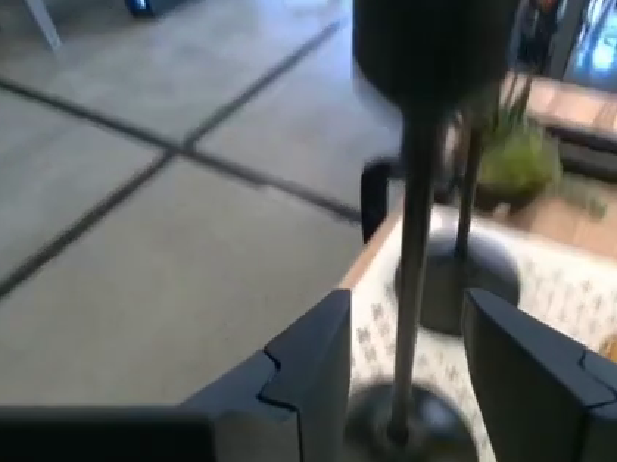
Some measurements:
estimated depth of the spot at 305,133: 2.06 meters
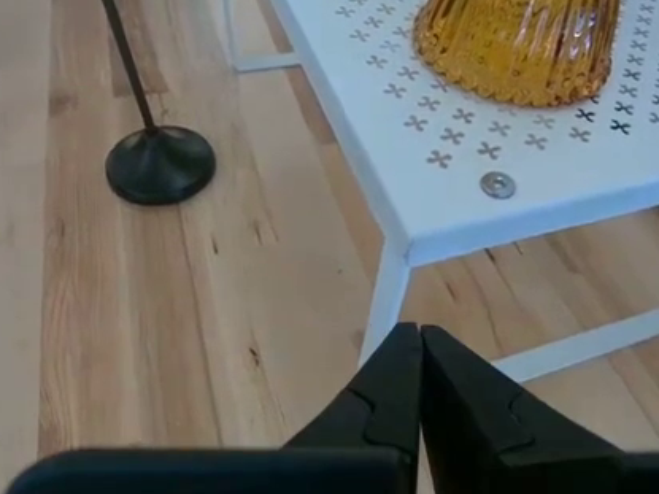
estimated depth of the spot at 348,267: 0.31 meters
